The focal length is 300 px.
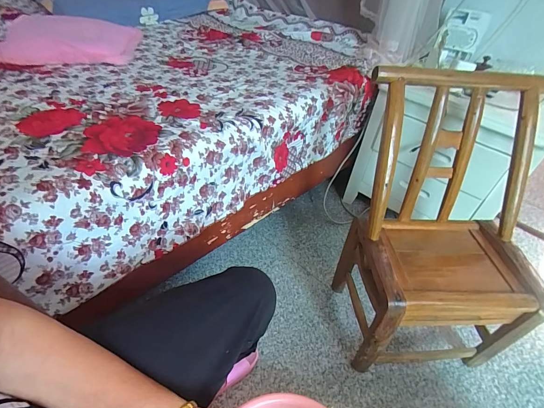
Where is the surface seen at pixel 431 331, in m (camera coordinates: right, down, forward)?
(0.465, 0.375, 0.891)

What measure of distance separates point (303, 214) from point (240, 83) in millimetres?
560

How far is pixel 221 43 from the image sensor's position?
1.182 metres

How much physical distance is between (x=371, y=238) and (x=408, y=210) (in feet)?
0.507

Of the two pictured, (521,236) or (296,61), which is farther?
(521,236)

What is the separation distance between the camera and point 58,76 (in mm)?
832

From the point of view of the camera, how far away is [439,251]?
75.6 cm

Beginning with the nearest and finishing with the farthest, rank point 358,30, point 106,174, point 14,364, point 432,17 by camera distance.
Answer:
point 14,364 < point 106,174 < point 432,17 < point 358,30

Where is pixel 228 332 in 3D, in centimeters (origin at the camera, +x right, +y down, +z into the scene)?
(-6.3, 18.7, 43.1)

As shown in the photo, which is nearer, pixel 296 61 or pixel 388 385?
pixel 388 385

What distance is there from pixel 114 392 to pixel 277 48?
1.174 m

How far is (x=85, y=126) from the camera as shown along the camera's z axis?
63.7 cm

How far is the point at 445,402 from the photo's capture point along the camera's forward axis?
0.748 m

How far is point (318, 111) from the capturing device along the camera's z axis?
885mm

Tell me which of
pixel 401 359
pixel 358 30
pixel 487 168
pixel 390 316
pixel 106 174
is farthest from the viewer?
pixel 358 30

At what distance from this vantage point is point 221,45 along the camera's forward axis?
1172mm

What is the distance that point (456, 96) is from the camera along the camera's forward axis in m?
0.931

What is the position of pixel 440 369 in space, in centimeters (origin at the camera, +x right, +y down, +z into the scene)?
(44.9, 44.3, 81.1)

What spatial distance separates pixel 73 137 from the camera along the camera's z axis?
59.7cm

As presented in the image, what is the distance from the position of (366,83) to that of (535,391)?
3.196 feet

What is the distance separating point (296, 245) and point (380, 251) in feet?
1.483

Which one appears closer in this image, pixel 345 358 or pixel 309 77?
pixel 345 358

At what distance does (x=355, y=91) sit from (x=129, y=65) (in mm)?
688
